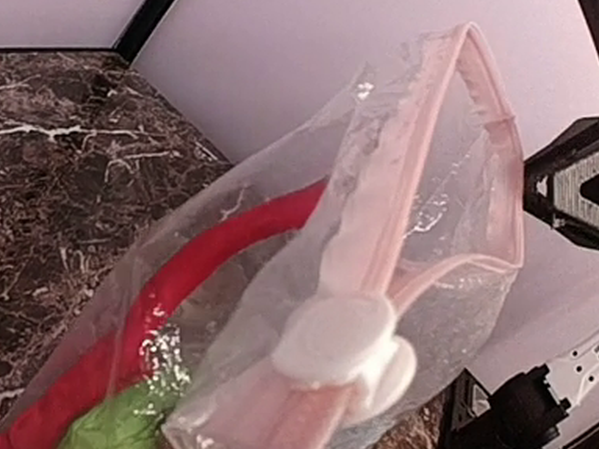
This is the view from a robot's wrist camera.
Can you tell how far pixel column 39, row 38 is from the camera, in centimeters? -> 64.2 centimeters.
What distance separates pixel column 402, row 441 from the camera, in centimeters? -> 55.9 centimeters.
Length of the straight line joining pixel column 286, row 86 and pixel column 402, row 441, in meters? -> 0.519 meters.
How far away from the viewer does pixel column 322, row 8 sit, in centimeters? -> 74.3 centimeters.
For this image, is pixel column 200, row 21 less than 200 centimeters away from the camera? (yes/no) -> Yes.
